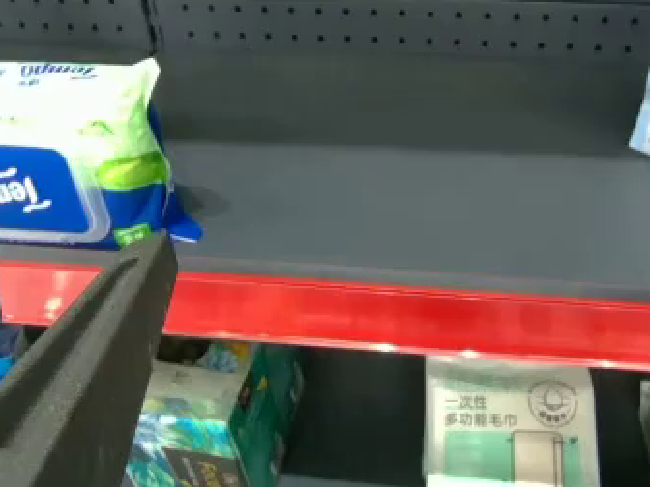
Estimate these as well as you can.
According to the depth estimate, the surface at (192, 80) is 58.4 cm from the camera.
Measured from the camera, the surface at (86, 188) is 36.8 cm away.
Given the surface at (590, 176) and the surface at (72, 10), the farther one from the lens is the surface at (72, 10).
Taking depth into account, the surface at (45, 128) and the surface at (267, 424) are 39.4 cm apart.
